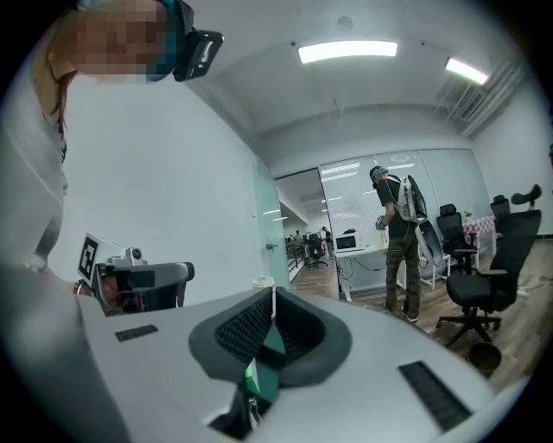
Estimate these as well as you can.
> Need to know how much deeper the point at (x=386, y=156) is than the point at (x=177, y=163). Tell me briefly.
It's 110 cm farther away.
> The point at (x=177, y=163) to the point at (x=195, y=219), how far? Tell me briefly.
Somewhere around 41 cm.
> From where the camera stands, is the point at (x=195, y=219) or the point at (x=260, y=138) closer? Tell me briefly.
I'd say the point at (x=195, y=219).
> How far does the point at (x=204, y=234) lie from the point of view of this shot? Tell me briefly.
Somewhere near 89 cm.
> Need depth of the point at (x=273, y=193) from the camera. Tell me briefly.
Approximately 230 cm.
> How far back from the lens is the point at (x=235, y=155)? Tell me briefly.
Its depth is about 143 cm.
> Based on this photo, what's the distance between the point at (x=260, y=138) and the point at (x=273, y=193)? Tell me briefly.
That's roughly 143 cm.
